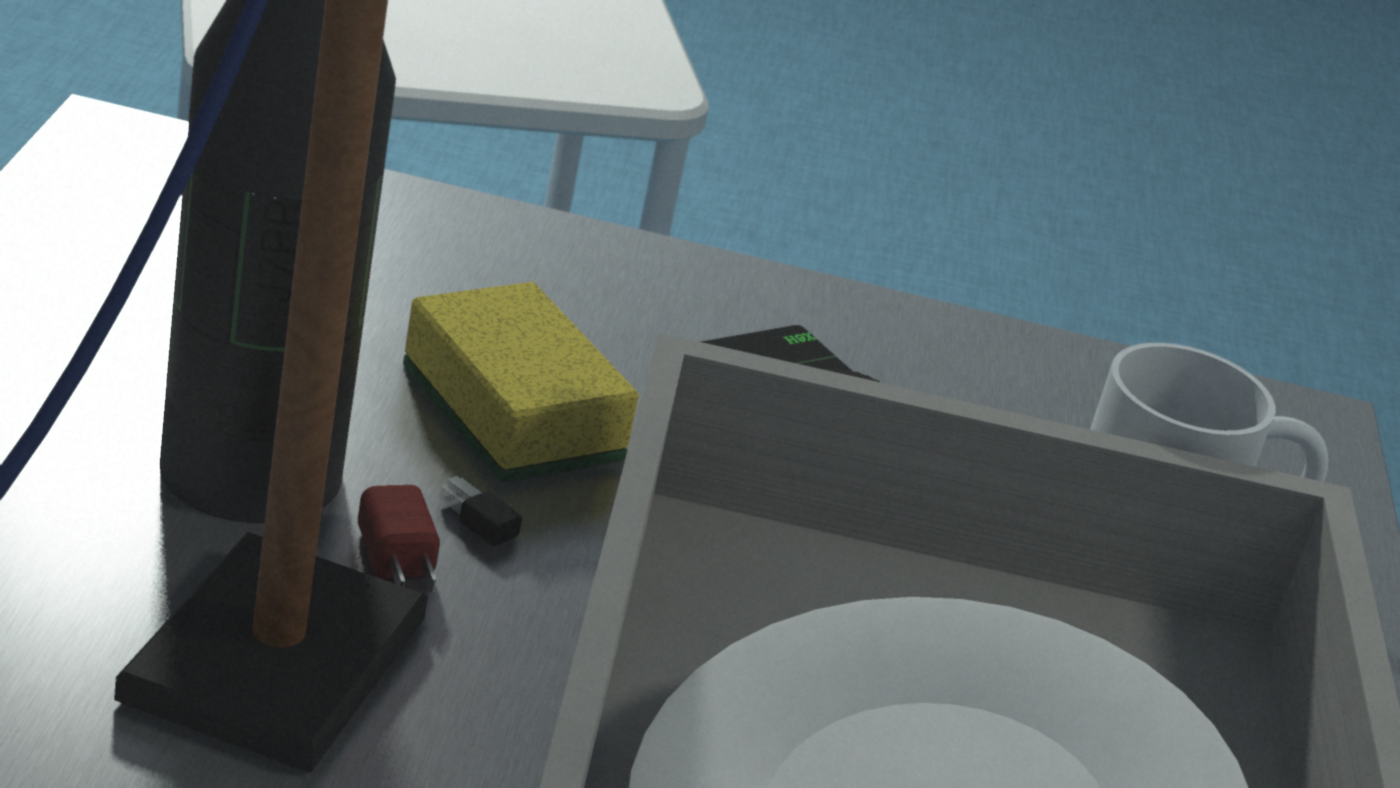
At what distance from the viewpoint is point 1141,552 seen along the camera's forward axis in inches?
40.18

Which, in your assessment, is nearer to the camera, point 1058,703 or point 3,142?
point 1058,703

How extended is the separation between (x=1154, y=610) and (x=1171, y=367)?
11.5 cm

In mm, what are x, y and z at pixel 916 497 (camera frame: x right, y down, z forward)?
(93, 44, 1019)

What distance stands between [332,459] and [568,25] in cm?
118.8

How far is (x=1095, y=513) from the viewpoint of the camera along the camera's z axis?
39.89 inches

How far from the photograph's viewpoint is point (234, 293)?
0.910 m

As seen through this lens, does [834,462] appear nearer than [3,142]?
Yes

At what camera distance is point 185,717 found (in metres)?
0.851

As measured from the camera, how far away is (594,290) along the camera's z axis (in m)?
1.180

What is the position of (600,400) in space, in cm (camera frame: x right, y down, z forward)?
(-4.3, 0.3, 102.8)

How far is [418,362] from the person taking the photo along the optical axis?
107.3 cm

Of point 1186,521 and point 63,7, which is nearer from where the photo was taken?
point 1186,521

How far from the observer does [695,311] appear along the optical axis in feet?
3.877

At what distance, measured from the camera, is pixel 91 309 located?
3.537 feet

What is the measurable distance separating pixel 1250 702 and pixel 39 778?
0.486 metres

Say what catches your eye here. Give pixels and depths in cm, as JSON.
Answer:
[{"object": "sponge", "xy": [519, 380], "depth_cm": 102.7}, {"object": "charger", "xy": [399, 533], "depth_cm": 94.1}]

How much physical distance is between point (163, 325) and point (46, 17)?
6.658ft
